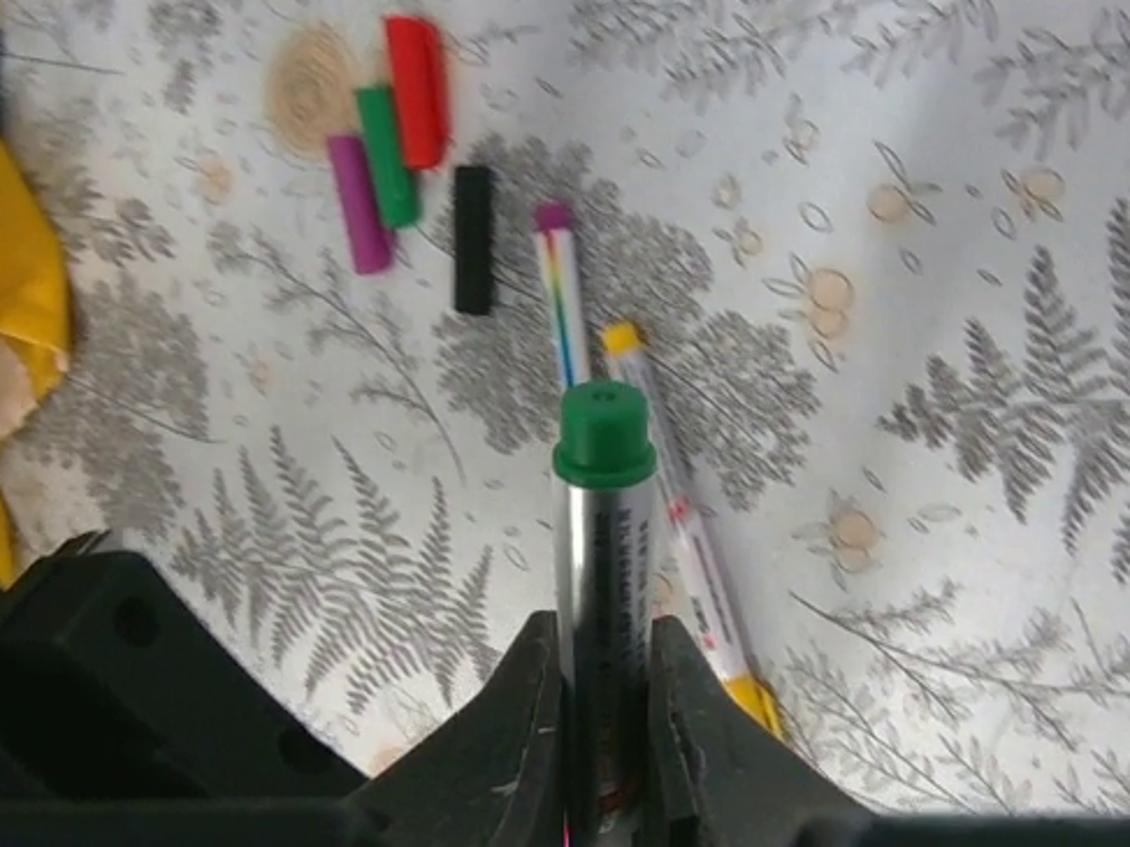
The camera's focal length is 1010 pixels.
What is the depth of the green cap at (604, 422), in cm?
10.4
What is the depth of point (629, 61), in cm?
25.8
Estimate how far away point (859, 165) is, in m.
0.24
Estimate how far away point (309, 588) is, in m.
0.36
